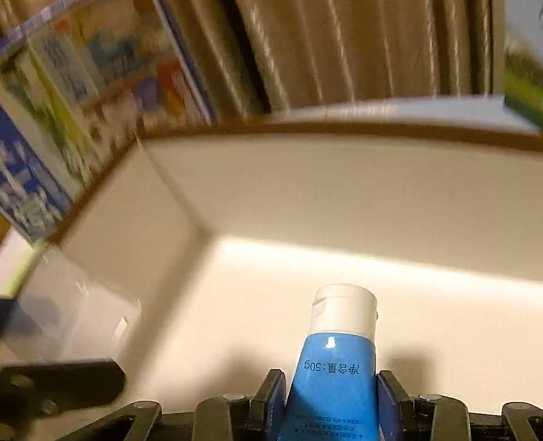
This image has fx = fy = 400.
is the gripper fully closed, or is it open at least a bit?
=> open at least a bit, around the bottle
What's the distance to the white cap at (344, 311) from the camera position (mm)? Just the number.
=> 142
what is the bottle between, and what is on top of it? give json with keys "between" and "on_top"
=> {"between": "the black gripper fingers", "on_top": "a white cap"}
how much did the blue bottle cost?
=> i can't tell the price from the photo.
